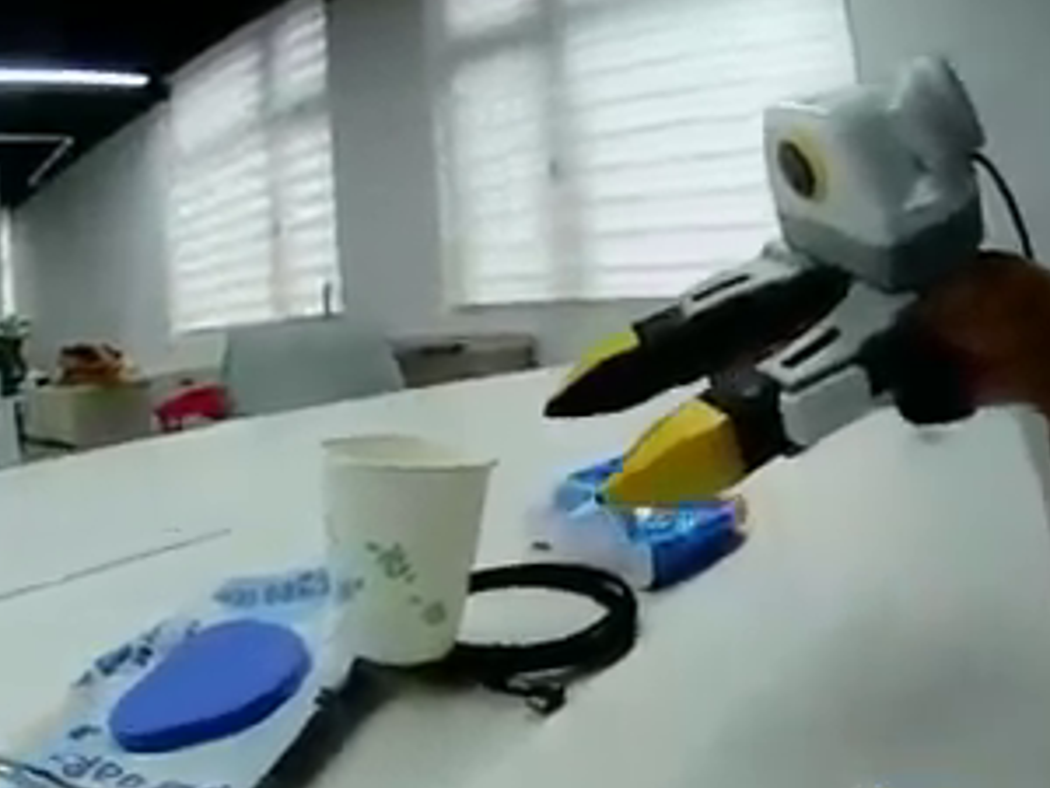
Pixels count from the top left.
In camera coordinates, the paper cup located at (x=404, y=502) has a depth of 27.1 centimeters.
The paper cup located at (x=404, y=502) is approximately 5.6 centimeters in width.
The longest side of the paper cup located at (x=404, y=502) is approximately 9.7 centimeters.
